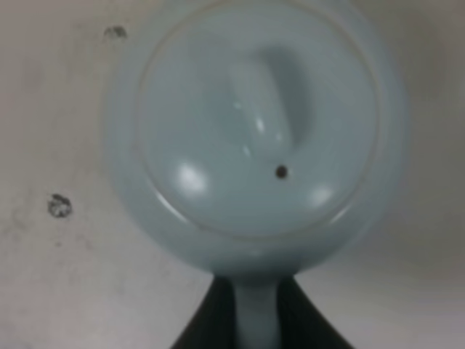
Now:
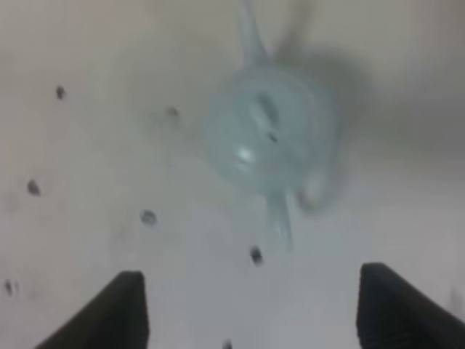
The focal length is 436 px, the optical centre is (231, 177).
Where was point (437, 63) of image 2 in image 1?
out of view
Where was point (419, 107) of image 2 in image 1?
out of view
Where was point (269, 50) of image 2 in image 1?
out of view
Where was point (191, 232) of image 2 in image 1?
[132, 240]
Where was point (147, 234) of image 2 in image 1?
[58, 233]
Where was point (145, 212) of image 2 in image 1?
[60, 197]
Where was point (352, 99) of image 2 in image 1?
[424, 61]
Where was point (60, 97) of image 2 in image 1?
out of view
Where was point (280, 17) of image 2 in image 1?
out of view
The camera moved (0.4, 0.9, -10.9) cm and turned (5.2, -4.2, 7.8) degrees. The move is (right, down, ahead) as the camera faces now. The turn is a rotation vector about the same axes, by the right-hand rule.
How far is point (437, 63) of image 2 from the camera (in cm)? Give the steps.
In image 1: out of view, so can't triangulate
Estimated depth ~ 26.7 cm
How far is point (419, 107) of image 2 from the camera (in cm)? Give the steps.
In image 1: out of view, so can't triangulate
Estimated depth ~ 26.6 cm
